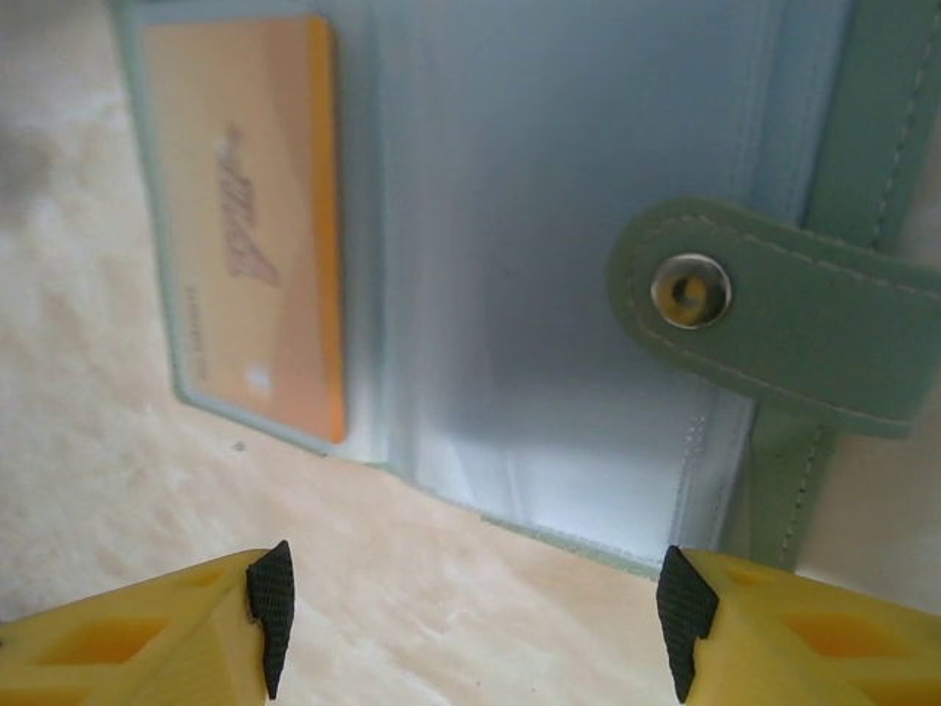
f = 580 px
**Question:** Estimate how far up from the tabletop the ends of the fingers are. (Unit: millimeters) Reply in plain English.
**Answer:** I'd estimate 25 mm.

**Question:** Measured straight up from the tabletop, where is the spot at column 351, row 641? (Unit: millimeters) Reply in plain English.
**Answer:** Its height is 0 mm.

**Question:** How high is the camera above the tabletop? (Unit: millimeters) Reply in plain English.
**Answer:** The camera is at 87 mm.

